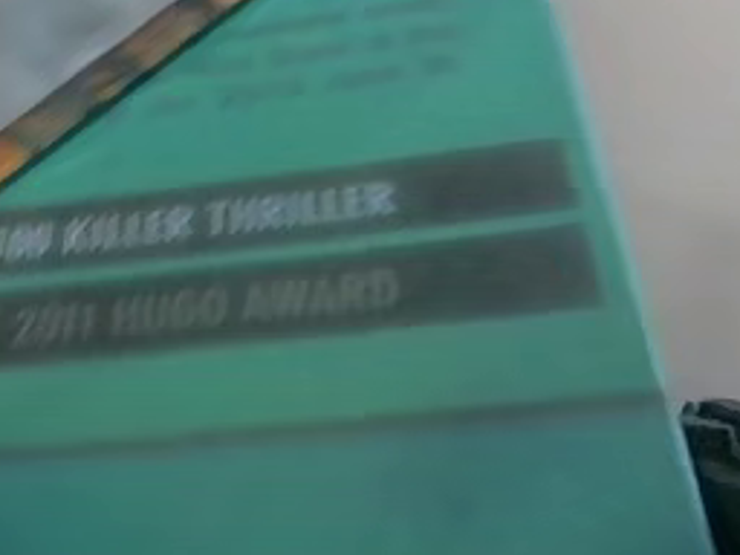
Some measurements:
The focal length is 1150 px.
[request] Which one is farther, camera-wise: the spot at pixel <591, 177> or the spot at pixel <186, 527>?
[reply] spot at pixel <591, 177>
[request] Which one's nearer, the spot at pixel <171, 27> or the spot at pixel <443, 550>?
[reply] spot at pixel <443, 550>
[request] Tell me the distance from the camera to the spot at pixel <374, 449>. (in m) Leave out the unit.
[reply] 0.092
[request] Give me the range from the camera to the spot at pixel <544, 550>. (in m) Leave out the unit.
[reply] 0.085
